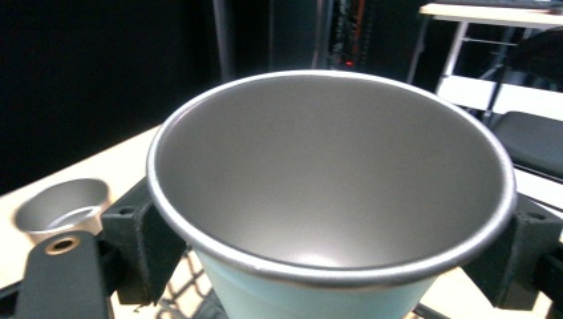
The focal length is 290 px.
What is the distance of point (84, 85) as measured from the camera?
1045 mm

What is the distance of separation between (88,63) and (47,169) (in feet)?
1.352

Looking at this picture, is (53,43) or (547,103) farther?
(547,103)

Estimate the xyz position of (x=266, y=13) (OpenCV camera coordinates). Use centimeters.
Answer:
(-6.6, -64.3, 127.4)

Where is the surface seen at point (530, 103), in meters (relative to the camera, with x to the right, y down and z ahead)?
(1.172, -0.264, 1.346)

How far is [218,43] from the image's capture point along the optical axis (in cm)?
136.1

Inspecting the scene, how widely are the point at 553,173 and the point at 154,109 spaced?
4.743ft

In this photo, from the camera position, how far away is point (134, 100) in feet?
4.001

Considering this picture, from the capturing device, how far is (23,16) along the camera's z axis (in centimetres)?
86.0

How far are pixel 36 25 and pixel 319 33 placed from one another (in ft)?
3.350

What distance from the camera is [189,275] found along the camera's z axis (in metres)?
0.304

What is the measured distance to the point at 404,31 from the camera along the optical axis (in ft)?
5.069

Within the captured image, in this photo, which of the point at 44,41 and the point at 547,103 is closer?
the point at 44,41

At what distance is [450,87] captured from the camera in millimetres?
1544

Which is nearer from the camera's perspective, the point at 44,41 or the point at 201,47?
the point at 44,41

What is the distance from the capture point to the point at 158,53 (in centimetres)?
124.2

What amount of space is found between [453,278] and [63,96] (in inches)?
48.27
